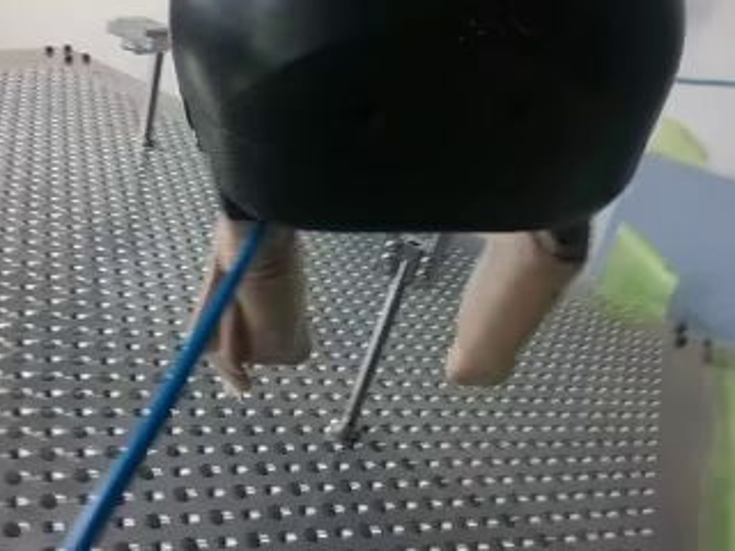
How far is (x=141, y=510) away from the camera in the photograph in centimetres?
30.4

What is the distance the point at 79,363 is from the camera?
38.0 cm

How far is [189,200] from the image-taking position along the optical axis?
59.7 centimetres

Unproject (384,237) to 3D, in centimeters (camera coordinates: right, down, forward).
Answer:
(1.6, -3.6, 65.7)

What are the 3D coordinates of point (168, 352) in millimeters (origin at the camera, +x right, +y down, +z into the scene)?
(-117, 45, 407)

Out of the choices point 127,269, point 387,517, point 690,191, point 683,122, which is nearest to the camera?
point 387,517

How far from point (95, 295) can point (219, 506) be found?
0.182 m

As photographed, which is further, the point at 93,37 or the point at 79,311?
the point at 93,37

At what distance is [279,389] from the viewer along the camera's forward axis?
0.407 meters

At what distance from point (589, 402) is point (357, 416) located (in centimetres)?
20.2

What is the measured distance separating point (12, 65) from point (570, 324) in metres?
0.641

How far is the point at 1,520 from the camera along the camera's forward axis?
280 mm

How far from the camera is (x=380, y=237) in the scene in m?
0.648

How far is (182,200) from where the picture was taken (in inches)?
23.33

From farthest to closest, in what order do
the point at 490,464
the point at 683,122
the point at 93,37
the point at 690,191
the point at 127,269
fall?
the point at 93,37 → the point at 683,122 → the point at 690,191 → the point at 127,269 → the point at 490,464

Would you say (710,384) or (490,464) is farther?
(710,384)

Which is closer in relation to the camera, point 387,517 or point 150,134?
point 387,517

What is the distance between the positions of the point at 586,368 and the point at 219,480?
326 mm

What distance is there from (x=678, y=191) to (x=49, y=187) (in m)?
0.837

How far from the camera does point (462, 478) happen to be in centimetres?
39.0

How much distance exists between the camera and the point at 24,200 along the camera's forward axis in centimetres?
51.0

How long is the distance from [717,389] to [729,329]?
15.5 centimetres

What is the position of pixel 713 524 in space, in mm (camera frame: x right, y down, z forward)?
(209, 151, 426)
